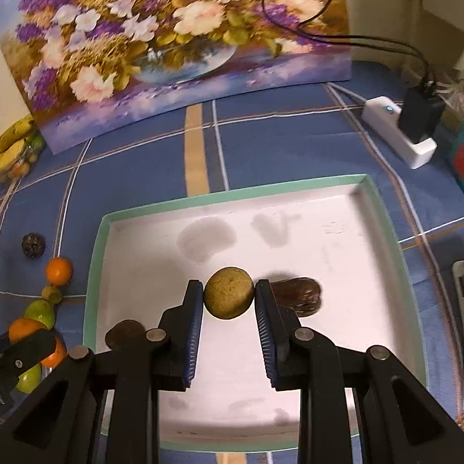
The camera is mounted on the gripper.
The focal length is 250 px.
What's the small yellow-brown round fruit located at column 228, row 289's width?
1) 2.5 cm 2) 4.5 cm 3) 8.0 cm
1

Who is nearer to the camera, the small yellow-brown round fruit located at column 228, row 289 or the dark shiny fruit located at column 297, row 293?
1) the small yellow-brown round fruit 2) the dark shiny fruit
1

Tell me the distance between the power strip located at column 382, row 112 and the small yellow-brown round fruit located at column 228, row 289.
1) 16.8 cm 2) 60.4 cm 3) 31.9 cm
3

